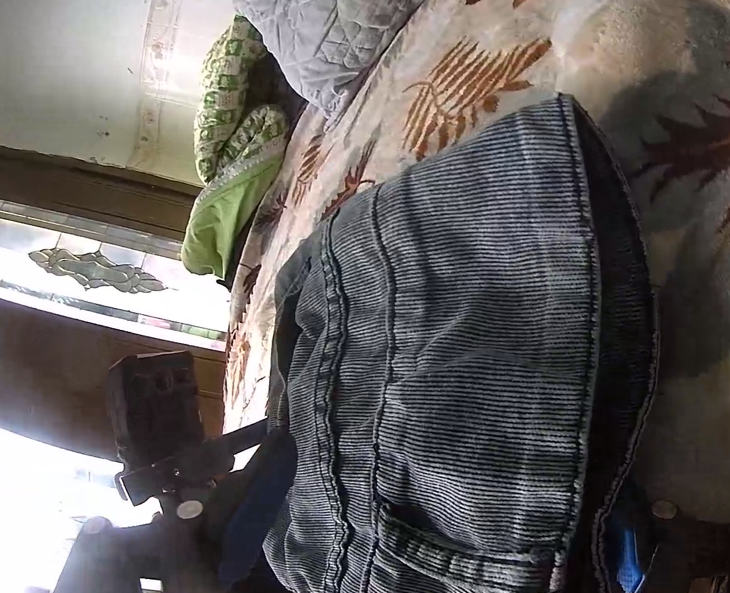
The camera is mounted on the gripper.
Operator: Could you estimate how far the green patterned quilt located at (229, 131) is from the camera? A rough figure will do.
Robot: 72cm from the camera.
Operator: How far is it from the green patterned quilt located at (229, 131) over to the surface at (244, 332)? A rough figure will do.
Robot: Close to 43cm.
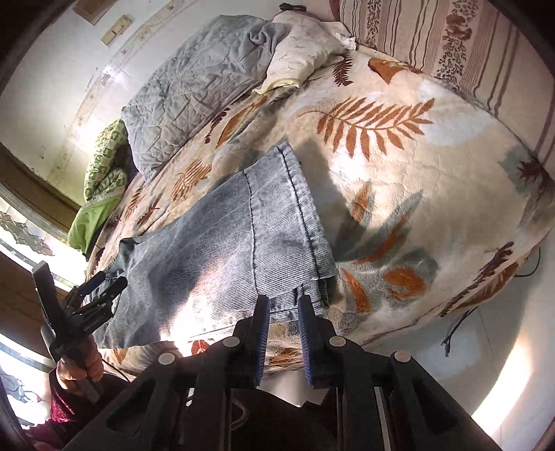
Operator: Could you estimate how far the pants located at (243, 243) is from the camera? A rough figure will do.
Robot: 21cm from the camera.
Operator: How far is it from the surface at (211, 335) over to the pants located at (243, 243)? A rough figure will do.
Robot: Close to 10cm.
